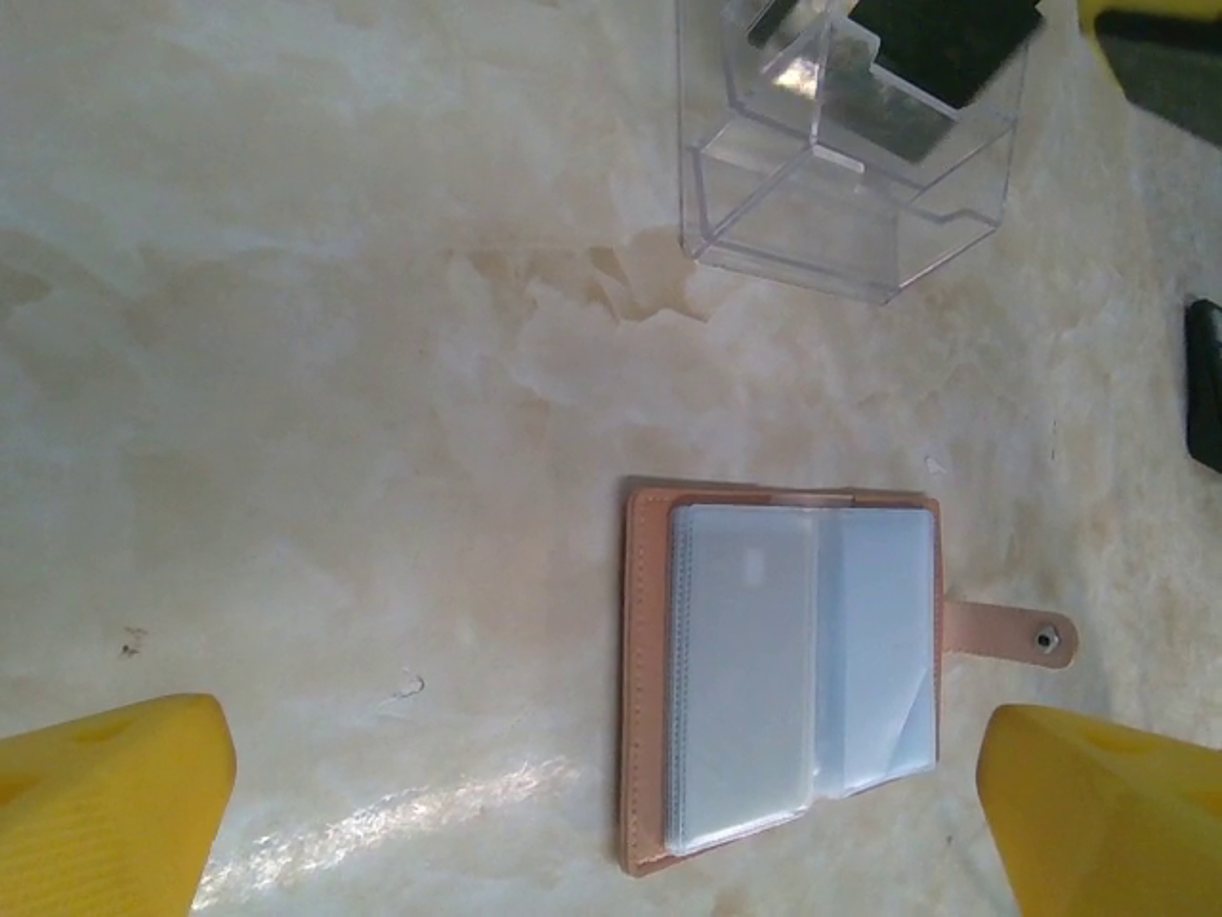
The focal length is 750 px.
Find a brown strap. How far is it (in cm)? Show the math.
Position in the image: (999, 631)
Endpoints: (1006, 657), (1013, 608)
Apparent size = √((1013 − 1006)² + (657 − 608)²) = 49 px
Real size ≈ 1.9 cm
Distance = focal length × real size / apparent size = 750 × 1.9 / 49 = 29.1 cm
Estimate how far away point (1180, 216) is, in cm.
50.3
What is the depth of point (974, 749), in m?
0.32
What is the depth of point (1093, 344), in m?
0.41
